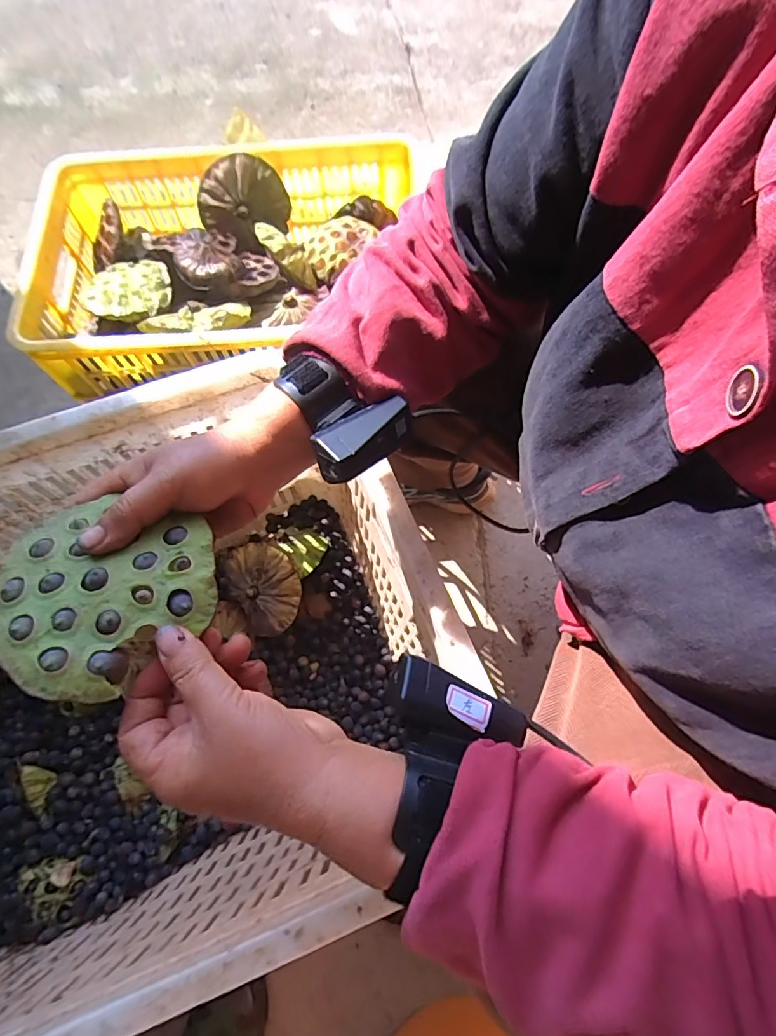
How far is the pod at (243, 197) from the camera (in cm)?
74.1
